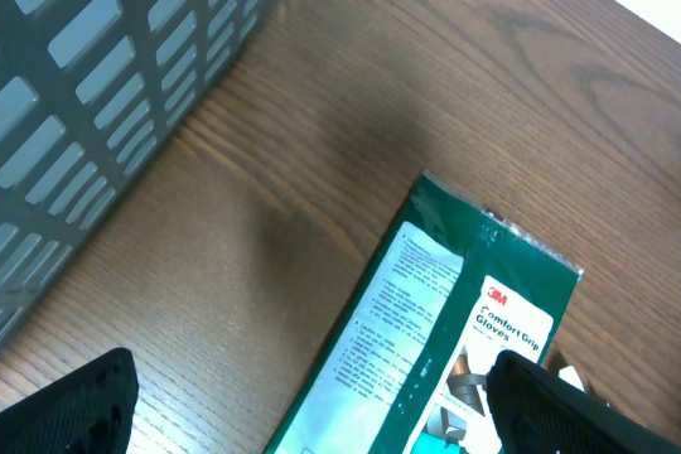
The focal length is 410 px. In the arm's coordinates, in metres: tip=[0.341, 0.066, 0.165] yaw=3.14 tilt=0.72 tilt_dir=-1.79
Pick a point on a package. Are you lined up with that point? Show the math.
Package: at (463, 291)
Where the gripper would land if it went straight down: (255, 346)
Gap right in the image ≈ 0.139 m
Gap up in the image ≈ 0.036 m
Image right, in the arm's axes = (cos(yaw), sin(yaw)) = (cos(3.14), sin(3.14)) = (-1.000, 0.002)
Image up, in the arm's axes = (-sin(yaw), cos(yaw)) = (-0.002, -1.000)
Move = gap right × image right + gap up × image up = 0.139 × (-1.000, 0.002) + 0.036 × (-0.002, -1.000) = (-0.139, -0.036) m
Target = tip + move = (0.341, 0.066) + (-0.139, -0.036) = (0.202, 0.030) m
Length of the move = √((-0.139)² + (-0.036)²) = 0.144 m
Lined up (within 0.02 m)? 0.144 ≥ 0.02, so no
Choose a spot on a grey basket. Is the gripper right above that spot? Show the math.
Grey basket: at (57, 83)
Where the gripper would land if it went straight down: (255, 346)
Gap right in the image ≈ -0.072 m
Gap up in the image ≈ 0.079 m
Image right, in the arm's axes = (cos(yaw), sin(yaw)) = (cos(3.14), sin(3.14)) = (-1.000, 0.002)
Image up, in the arm's axes = (-sin(yaw), cos(yaw)) = (-0.002, -1.000)
Move = gap right × image right + gap up × image up = -0.072 × (-1.000, 0.002) + 0.079 × (-0.002, -1.000) = (0.072, -0.079) m
Target = tip + move = (0.341, 0.066) + (0.072, -0.079) = (0.413, -0.013) m
Length of the move = √(0.072² + (-0.079)²) = 0.107 m
Lined up (within 0.02 m)? 0.107 ≥ 0.02, so no
